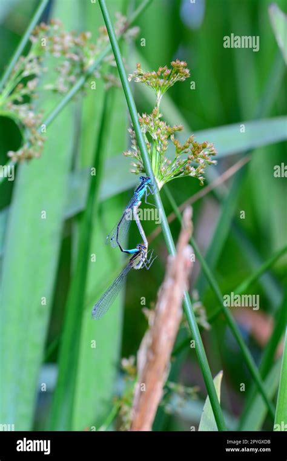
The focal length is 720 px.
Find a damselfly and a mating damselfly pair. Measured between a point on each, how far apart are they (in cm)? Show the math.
Damselfly: at (120, 279), depth: about 23.2 cm
Mating damselfly pair: at (135, 252), depth: about 22.0 cm
Offset in the image plane: about 1.0 cm
Depth offset = 23.2 - 22.0 = 1.2 cm
Straight-line distance = sqrt(offset in the image plane^2 + depth offset^2) = sqrt(1.0^2 + 1.2^2) = 1.6 cm
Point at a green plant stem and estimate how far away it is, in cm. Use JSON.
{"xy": [77, 294], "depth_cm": 23.5}
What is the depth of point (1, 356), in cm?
24.0
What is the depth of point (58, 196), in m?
0.251
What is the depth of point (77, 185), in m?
0.262
